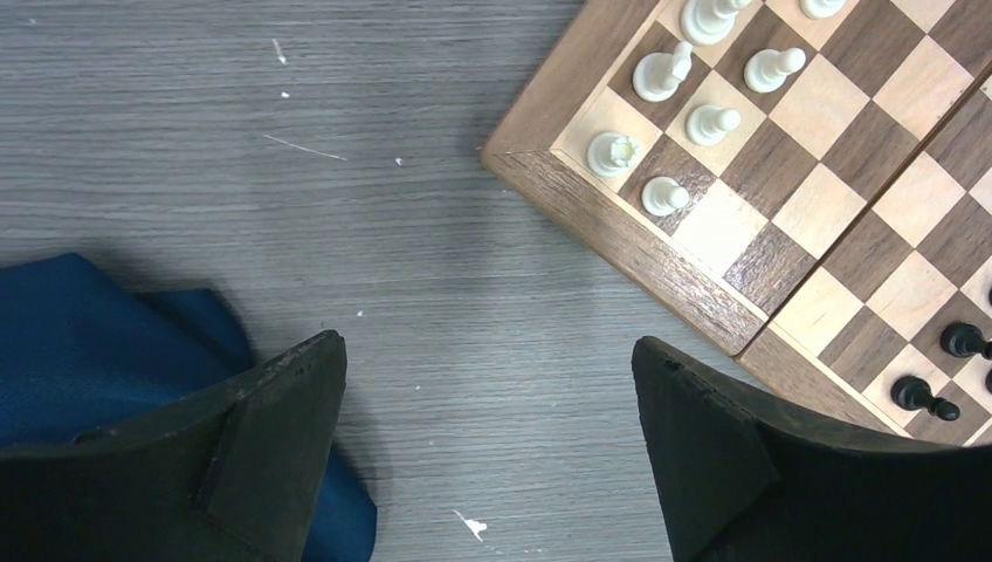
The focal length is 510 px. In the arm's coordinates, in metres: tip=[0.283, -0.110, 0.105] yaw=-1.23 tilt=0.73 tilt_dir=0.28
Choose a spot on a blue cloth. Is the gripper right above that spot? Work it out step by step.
Blue cloth: pixel (108, 350)
Going straight down, the gripper lands at: (480, 294)
Error right in the picture: about -0.143 m
Error up in the picture: about -0.013 m
Picture right, in the arm's axes = (cos(yaw), sin(yaw)) = (cos(-1.23), sin(-1.23)) = (0.334, -0.942)
Picture up, in the arm's axes = (-sin(yaw), cos(yaw)) = (0.942, 0.334)
Move = error right * picture right + error up * picture up = -0.143 * (0.334, -0.942) + (-0.013) * (0.942, 0.334) = (-0.060, 0.130) m
Target = tip + move = (0.283, -0.110) + (-0.060, 0.130) = (0.223, 0.020) m
Distance to move = sqrt((-0.060)^2 + 0.130^2) = 0.143 m
Lined up (within 0.02 m)? 0.143 >= 0.02, so no
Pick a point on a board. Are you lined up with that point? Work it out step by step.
Board: pixel (786, 182)
Going straight down, the gripper lands at: (480, 294)
Error right in the picture: about 0.126 m
Error up in the picture: about 0.051 m
Picture right, in the arm's axes = (cos(yaw), sin(yaw)) = (cos(-1.23), sin(-1.23)) = (0.334, -0.942)
Picture up, in the arm's axes = (-sin(yaw), cos(yaw)) = (0.942, 0.334)
Move = error right * picture right + error up * picture up = 0.126 * (0.334, -0.942) + 0.051 * (0.942, 0.334) = (0.090, -0.102) m
Target = tip + move = (0.283, -0.110) + (0.090, -0.102) = (0.373, -0.212) m
Distance to move = sqrt(0.090^2 + (-0.102)^2) = 0.136 m
Lined up (within 0.02 m)? 0.136 >= 0.02, so no
